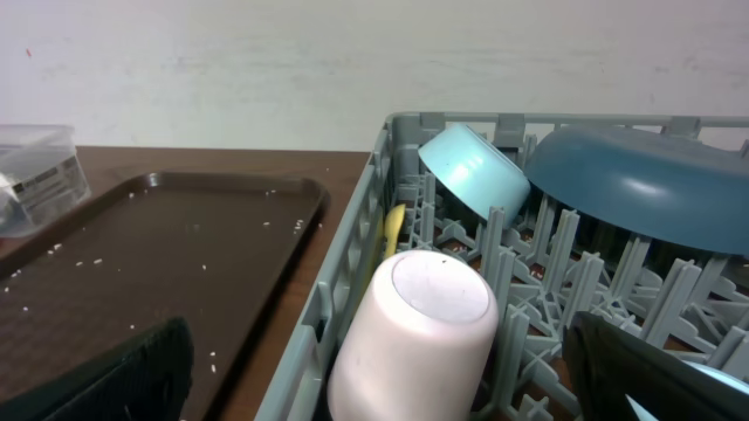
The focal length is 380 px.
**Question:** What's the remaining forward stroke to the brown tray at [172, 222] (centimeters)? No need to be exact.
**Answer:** 34 cm

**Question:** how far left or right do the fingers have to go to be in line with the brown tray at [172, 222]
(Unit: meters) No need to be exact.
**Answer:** left by 0.24 m

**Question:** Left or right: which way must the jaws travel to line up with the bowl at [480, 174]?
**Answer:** right

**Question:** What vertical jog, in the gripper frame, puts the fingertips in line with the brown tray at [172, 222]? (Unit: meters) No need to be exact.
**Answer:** down by 0.14 m

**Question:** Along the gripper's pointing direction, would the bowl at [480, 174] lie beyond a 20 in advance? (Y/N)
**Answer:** N

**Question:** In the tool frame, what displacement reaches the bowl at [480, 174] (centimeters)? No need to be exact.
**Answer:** right by 9 cm; down by 4 cm; forward by 24 cm

